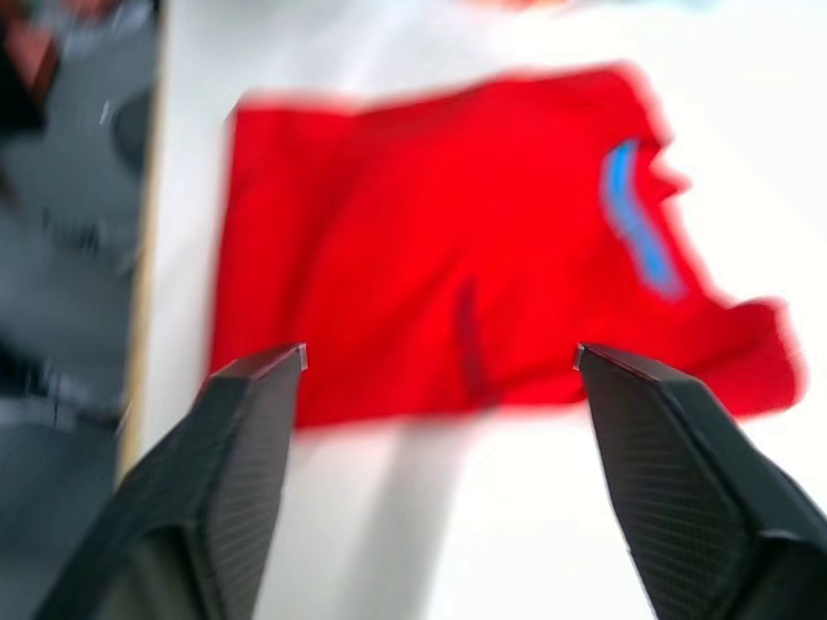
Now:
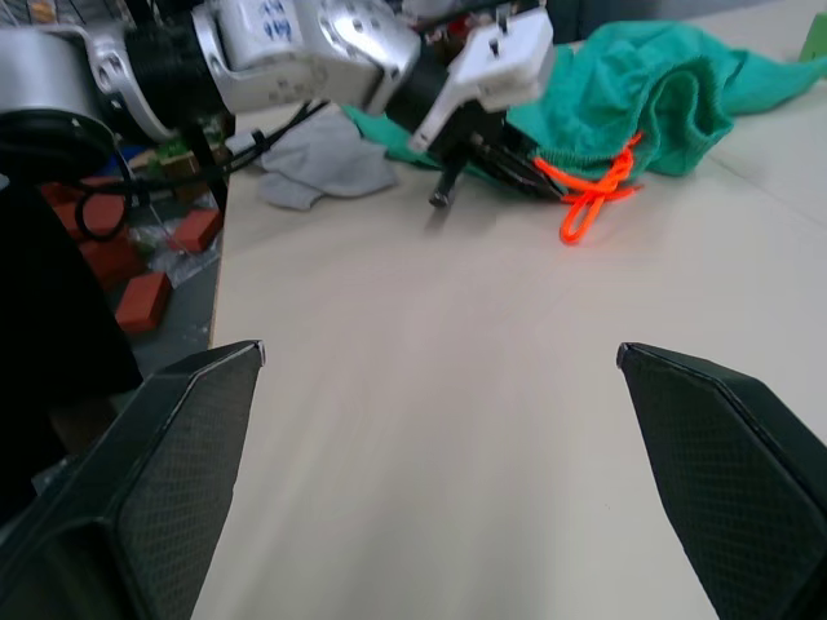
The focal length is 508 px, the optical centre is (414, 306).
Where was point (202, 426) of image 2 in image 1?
on the gripper
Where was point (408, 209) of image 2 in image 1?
out of view
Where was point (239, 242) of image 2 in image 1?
out of view
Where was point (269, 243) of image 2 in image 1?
out of view
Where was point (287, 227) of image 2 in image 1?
out of view
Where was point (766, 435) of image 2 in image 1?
on the gripper
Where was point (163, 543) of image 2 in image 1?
on the gripper
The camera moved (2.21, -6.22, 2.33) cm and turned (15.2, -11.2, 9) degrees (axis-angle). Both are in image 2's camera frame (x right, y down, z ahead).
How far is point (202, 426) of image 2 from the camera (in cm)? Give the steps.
Same point in image 1: it moves with the camera, so can't triangulate
Depth ~ 7.2 cm
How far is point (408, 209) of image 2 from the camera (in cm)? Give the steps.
Same point in image 1: out of view, so can't triangulate
Depth ~ 36.9 cm
